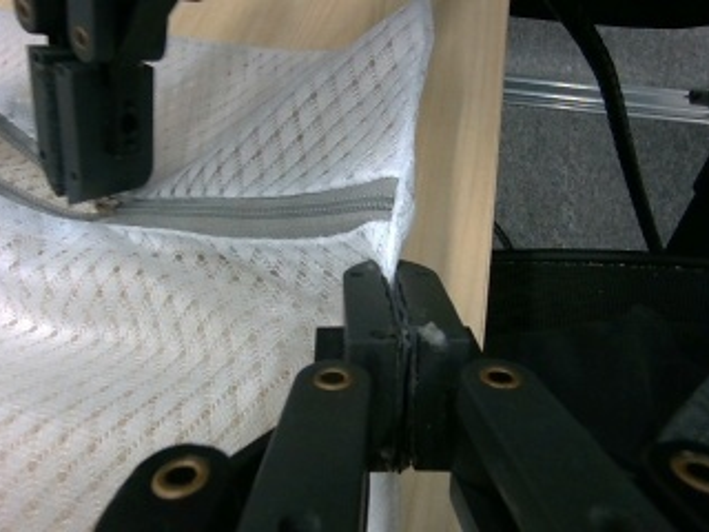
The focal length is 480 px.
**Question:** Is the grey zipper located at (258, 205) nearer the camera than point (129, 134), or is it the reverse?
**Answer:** point (129, 134)

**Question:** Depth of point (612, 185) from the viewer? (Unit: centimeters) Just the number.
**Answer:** 96.7

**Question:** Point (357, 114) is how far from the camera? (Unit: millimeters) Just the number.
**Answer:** 163

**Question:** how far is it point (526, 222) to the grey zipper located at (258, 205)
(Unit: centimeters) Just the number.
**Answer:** 85.5

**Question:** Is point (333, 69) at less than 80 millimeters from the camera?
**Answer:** no

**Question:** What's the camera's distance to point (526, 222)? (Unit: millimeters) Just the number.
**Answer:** 926

